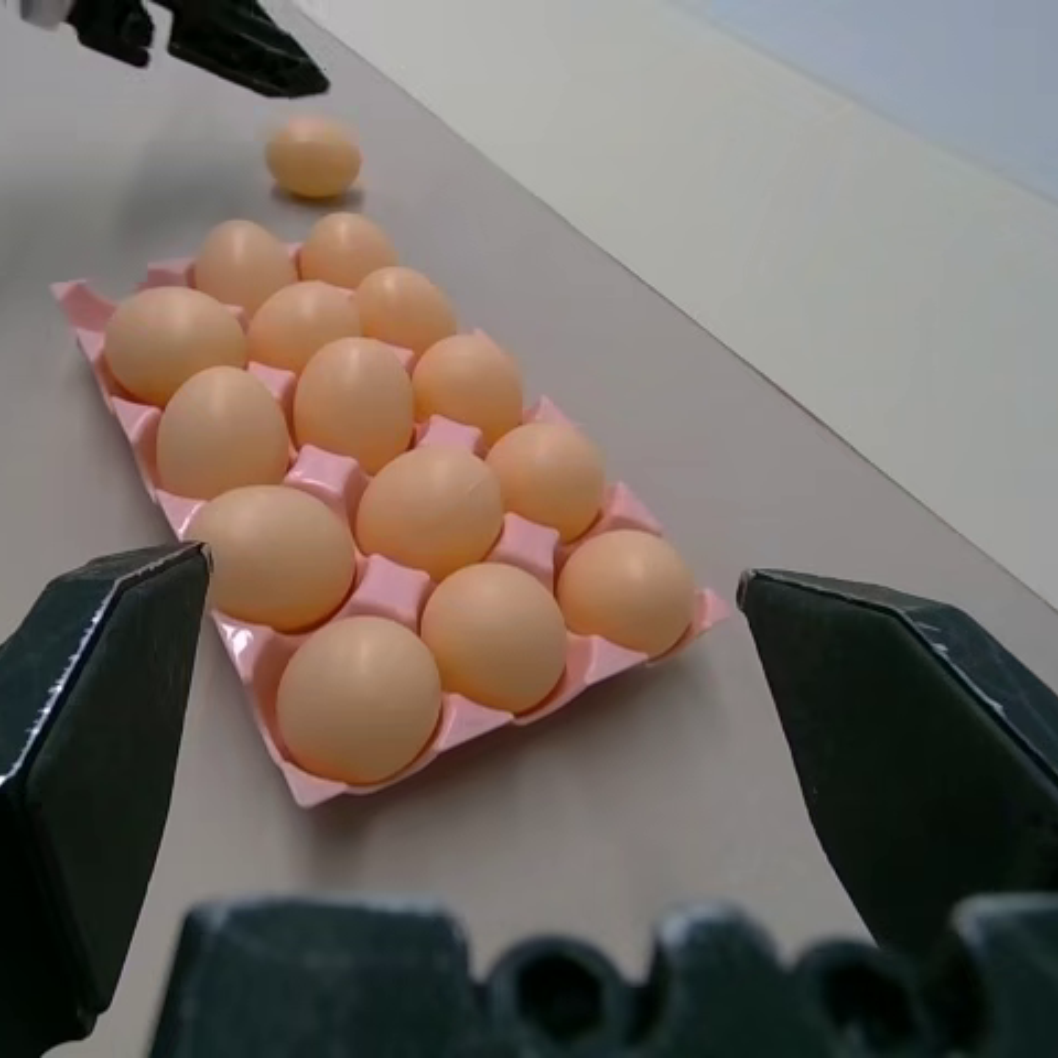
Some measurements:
The loose egg near x=311, y=157 — how wide is it in reality in inches? Format: JSON
Answer: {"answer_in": 1.9}
i need the depth for the loose egg near x=311, y=157
Use inches. Format: JSON
Answer: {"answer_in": 17.0}
How far is the pale pink carton near x=84, y=300 from me, looking through this camera in inches? Format: JSON
Answer: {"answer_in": 12.7}
